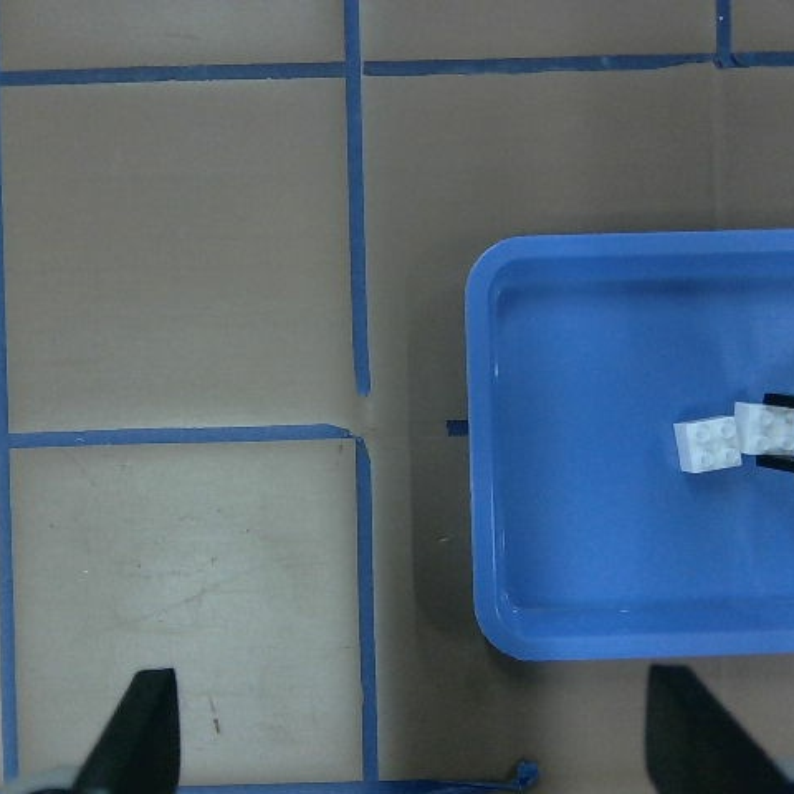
- Quick one: is the block at (707, 442) under 5 cm wide?
A. Yes
B. No
- A
